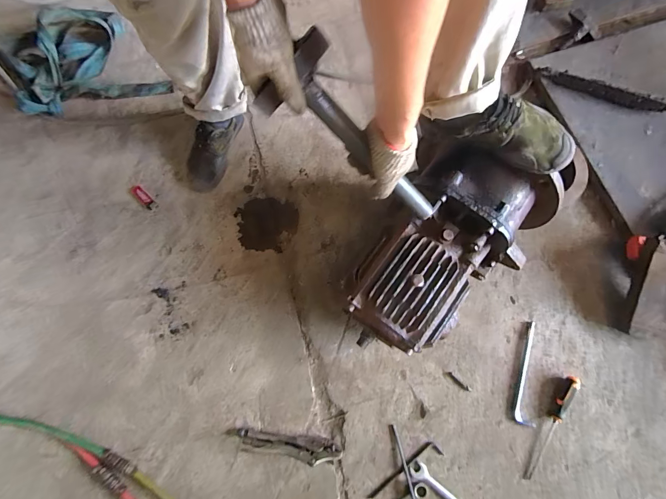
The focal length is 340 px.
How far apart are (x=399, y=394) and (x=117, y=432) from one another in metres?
0.622

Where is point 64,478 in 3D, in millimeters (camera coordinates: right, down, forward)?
(-576, 491, 734)

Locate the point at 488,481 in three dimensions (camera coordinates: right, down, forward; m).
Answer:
(0.330, 0.493, 0.726)

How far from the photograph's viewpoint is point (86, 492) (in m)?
0.728

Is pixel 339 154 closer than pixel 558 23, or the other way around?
pixel 339 154

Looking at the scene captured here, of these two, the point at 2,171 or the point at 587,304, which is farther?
the point at 2,171

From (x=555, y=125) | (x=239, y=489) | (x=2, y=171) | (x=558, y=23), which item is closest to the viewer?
(x=555, y=125)

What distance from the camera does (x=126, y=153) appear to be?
90.7 centimetres

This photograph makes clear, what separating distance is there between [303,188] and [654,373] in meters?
0.920

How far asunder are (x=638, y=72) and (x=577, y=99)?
0.687ft

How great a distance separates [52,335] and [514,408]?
107.3 cm

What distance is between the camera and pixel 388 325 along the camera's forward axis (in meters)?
0.603

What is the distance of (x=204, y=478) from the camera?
72.5 cm

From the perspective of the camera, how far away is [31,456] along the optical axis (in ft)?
2.414

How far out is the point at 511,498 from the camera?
71.8cm

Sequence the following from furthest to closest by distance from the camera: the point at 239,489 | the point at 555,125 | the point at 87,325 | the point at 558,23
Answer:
the point at 558,23, the point at 87,325, the point at 239,489, the point at 555,125

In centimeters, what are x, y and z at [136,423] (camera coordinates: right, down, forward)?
(-43.1, 38.1, 74.9)

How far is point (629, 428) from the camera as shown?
2.464ft

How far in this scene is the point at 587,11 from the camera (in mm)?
1011

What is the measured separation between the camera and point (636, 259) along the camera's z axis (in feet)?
2.603

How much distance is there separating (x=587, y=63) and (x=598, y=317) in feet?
2.364

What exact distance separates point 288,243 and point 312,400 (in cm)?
36.6

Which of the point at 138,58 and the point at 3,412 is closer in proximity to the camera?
the point at 3,412
